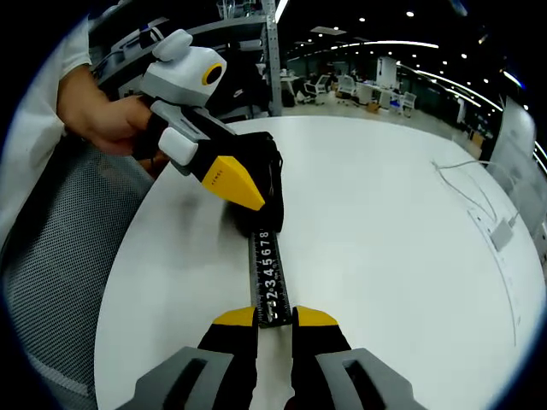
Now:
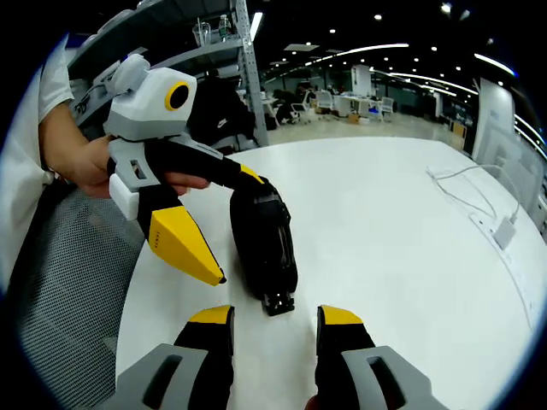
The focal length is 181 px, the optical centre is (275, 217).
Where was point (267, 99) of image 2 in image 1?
[288, 76]
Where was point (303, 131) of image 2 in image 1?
[319, 111]
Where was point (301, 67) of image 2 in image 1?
[326, 50]
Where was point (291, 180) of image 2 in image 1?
[294, 147]
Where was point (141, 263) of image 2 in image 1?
[143, 208]
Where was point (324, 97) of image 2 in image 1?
[346, 82]
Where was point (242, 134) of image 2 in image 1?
[257, 105]
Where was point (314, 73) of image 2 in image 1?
[338, 58]
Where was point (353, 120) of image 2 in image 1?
[372, 109]
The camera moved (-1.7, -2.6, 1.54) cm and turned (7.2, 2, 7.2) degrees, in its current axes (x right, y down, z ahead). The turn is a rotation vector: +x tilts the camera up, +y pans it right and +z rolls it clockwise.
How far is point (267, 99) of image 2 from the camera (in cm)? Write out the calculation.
Match in image 1: (288, 76)
Lens distortion: too large to triangulate
Depth by eye ≈ 319.8 cm
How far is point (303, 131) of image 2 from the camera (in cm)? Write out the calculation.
Match in image 1: (319, 111)
Lens distortion: too large to triangulate
Depth by eye ≈ 293.1 cm
